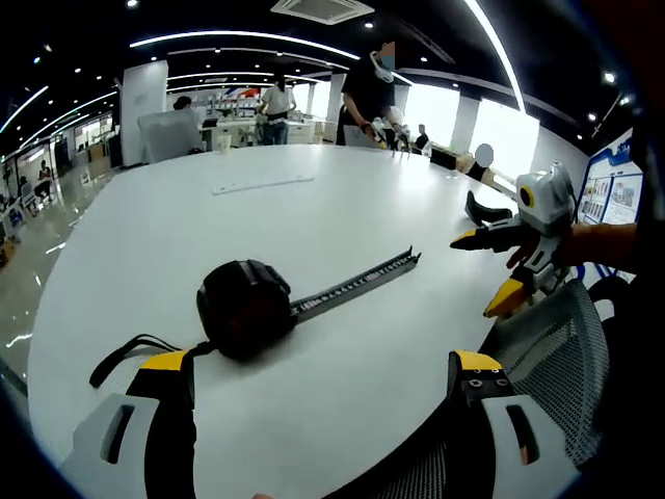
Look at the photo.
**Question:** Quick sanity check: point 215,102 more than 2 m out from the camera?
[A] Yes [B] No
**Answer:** [A]

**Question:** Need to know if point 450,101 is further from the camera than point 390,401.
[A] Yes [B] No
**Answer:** [A]

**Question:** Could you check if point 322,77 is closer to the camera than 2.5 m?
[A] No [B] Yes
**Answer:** [A]

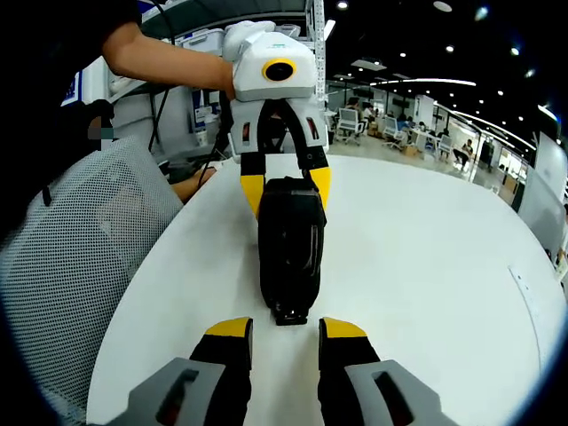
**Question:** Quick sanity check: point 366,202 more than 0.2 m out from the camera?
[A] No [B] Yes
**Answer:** [B]

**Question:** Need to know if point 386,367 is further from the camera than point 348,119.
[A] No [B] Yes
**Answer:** [A]

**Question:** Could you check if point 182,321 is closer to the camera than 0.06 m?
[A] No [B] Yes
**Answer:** [A]

